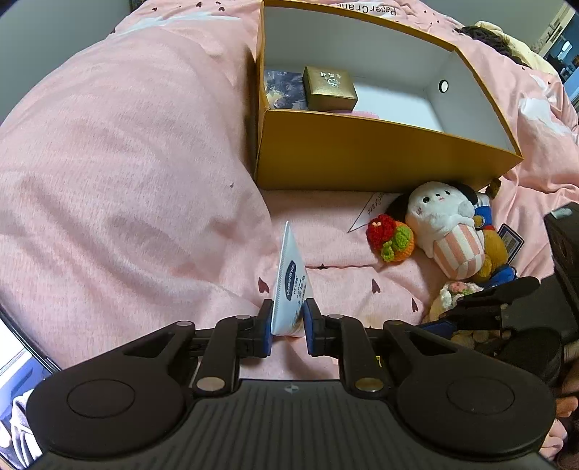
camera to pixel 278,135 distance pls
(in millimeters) 195 mm.
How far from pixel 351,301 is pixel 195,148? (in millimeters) 188 mm.
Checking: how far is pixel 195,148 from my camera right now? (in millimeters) 160 mm.
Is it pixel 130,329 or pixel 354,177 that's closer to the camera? Pixel 130,329.
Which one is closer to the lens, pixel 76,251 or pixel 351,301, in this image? Pixel 76,251.
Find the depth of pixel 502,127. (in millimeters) 243 mm.
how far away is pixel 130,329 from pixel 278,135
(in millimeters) 165 mm.
